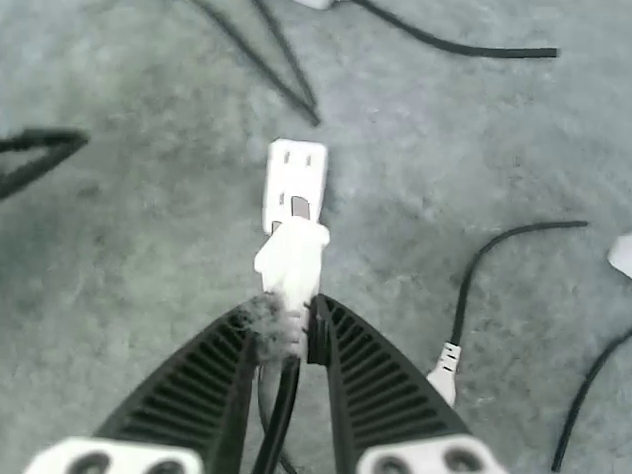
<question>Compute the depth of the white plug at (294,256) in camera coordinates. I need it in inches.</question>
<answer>5.4 inches</answer>
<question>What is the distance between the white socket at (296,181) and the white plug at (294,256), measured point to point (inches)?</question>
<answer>4.3 inches</answer>
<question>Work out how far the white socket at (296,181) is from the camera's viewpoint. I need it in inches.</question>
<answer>9.5 inches</answer>
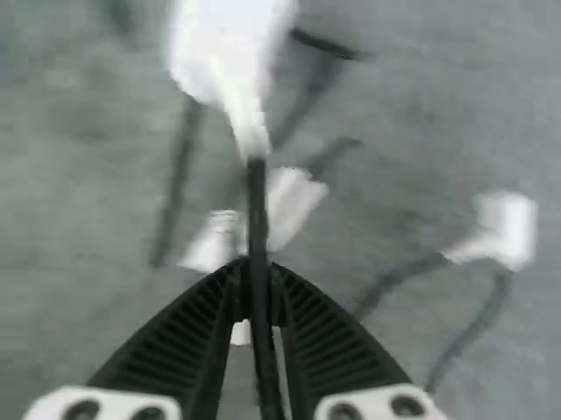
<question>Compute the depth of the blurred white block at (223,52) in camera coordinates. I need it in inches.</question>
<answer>9.1 inches</answer>
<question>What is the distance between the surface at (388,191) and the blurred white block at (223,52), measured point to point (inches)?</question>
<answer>5.5 inches</answer>
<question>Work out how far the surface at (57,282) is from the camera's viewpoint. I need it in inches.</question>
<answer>8.9 inches</answer>
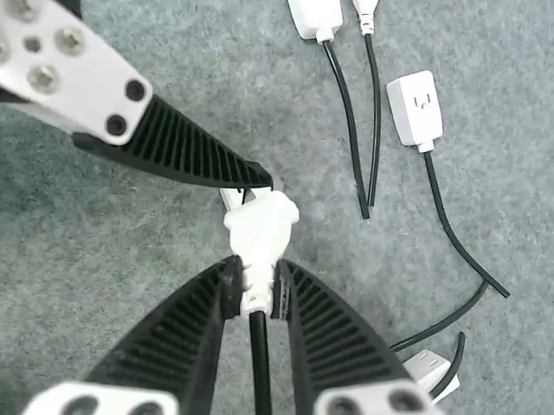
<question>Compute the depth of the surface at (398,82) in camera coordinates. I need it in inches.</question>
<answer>11.0 inches</answer>
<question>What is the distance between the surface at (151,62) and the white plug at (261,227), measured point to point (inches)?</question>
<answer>6.4 inches</answer>
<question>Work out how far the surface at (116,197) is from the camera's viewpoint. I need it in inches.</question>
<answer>9.3 inches</answer>
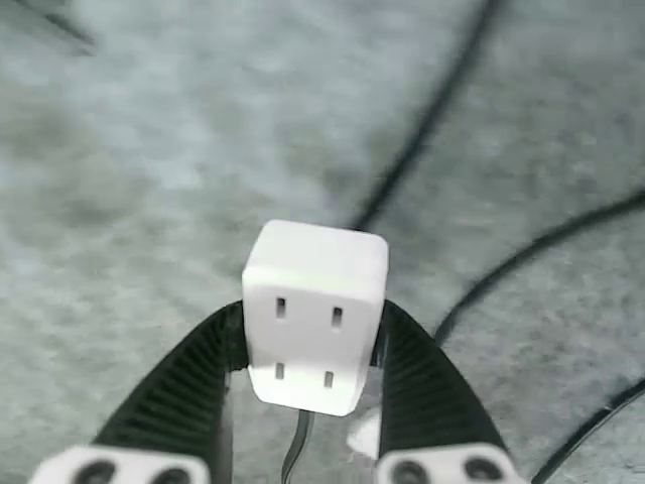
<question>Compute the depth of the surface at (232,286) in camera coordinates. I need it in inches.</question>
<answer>6.6 inches</answer>
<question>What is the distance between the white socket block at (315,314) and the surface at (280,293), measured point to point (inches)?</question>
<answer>0.4 inches</answer>
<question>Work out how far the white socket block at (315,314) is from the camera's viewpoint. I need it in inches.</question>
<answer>4.4 inches</answer>
